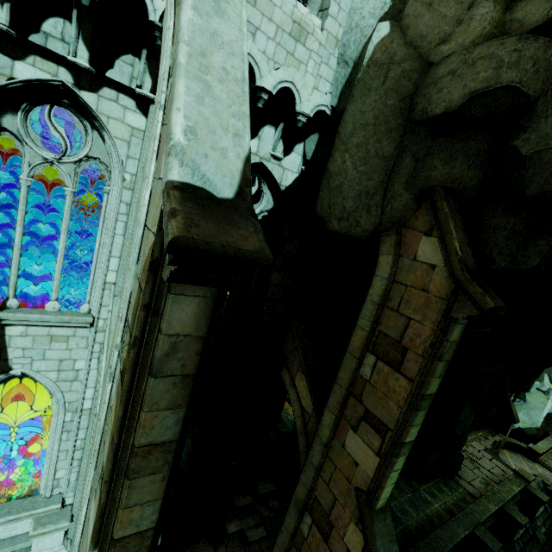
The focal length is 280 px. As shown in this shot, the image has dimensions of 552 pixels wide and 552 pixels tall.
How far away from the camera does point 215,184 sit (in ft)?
8.82

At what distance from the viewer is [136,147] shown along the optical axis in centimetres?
674

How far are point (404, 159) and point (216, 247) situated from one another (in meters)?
6.14

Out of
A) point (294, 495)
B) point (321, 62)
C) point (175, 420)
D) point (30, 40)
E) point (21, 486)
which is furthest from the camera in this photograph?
point (21, 486)

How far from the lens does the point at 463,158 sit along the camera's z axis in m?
5.98

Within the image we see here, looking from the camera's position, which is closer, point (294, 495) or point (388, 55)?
point (388, 55)

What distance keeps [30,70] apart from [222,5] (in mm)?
4613

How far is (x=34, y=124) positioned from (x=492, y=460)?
1174 inches

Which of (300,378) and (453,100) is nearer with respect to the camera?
(453,100)

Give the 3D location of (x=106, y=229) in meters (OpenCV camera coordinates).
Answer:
(-4.38, -1.19, 7.14)

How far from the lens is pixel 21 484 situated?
1057 centimetres

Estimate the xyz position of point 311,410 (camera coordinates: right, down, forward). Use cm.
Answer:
(114, 426, 877)

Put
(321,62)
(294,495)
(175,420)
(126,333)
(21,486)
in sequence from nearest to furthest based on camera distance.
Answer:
1. (175,420)
2. (126,333)
3. (321,62)
4. (294,495)
5. (21,486)

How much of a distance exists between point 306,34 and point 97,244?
7462 millimetres

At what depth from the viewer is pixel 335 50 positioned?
23.8ft

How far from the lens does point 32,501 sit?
823 centimetres

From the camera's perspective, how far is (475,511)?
13828mm

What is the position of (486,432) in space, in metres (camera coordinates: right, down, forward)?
(17.61, 13.07, 23.05)

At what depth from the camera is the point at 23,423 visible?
42.1 feet

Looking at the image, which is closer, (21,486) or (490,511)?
(21,486)

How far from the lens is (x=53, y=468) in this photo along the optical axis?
8.21 m

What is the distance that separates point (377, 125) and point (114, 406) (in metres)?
7.85

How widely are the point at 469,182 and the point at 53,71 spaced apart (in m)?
9.09
